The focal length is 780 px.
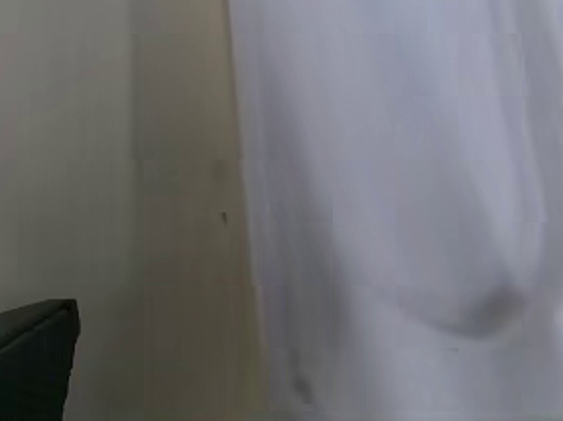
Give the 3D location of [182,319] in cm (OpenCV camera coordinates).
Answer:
(-1.5, 1.6, 11.3)

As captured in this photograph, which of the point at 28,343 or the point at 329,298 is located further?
the point at 329,298

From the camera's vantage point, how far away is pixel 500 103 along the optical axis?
15.7 centimetres

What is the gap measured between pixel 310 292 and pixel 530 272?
4.8cm

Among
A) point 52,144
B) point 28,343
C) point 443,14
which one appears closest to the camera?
point 28,343

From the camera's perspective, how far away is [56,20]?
0.122 meters

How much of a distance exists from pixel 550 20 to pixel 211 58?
81 mm

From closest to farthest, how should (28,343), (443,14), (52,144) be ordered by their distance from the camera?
(28,343) → (52,144) → (443,14)

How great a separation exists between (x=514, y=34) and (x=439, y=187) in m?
0.045

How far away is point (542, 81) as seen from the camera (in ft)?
0.534

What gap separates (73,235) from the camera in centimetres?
11.2

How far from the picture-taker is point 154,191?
0.389ft

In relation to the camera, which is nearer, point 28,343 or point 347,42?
point 28,343

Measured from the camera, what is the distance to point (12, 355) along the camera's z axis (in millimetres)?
78

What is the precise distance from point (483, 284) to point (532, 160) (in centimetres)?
3.2

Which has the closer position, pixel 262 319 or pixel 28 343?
pixel 28 343

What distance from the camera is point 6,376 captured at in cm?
7.6

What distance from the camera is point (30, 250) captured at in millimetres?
109

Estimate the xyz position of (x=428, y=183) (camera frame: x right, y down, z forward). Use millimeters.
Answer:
(26, -5, 140)

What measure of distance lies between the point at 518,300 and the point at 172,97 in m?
0.071

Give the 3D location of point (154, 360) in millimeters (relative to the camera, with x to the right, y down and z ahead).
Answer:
(-18, 21, 109)

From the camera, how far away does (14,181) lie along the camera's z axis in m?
0.111
